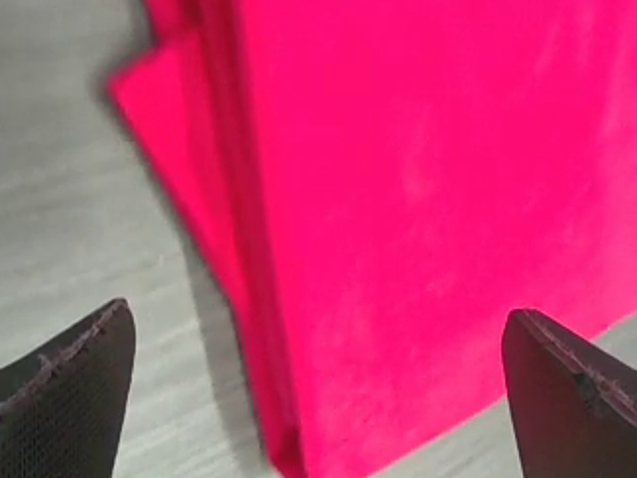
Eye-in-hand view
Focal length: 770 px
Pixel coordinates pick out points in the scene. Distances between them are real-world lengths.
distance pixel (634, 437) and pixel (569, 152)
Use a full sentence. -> The straight-line distance between pixel (634, 437) and pixel (569, 152) is 19.6 cm.
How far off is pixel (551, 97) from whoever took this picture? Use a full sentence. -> The depth at pixel (551, 97) is 26.2 cm.
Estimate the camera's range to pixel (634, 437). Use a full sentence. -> Seen from the camera, pixel (634, 437) lies at a depth of 8.8 cm.
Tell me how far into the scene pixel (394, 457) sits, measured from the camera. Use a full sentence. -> Along the camera's viewing axis, pixel (394, 457) is 24.7 cm out.
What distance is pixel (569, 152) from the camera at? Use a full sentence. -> Along the camera's viewing axis, pixel (569, 152) is 27.0 cm out.
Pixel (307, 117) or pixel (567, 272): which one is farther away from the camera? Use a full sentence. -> Of pixel (307, 117) and pixel (567, 272), the more remote from the camera is pixel (567, 272).
